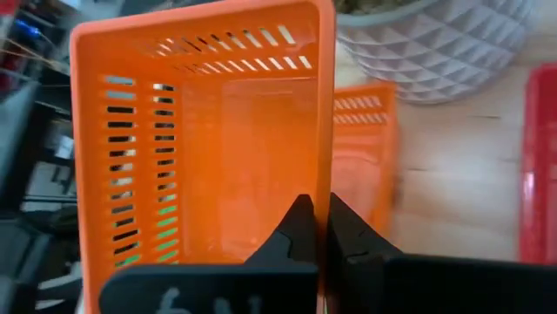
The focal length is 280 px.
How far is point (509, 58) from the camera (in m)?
0.224
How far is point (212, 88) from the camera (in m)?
0.177
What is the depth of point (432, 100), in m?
0.252
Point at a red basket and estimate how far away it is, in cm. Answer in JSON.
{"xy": [538, 213], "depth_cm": 18.5}
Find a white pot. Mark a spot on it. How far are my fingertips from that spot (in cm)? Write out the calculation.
Where the fingertips would meet: pixel (306, 206), depth ≈ 10.9 cm
White pot: pixel (438, 46), depth ≈ 18.2 cm
Ahead = object depth - fingertip depth = 18.2 - 10.9 = 7.3 cm
Right of the fingertips ≈ 9.3 cm
Down from the fingertips ≈ -9.1 cm
Total distance = √(ahead² + right² + down²) = √(7.3² + 9.3² + (-9.1)²) = 14.9 cm
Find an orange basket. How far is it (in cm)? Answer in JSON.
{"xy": [202, 78], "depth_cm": 17.5}
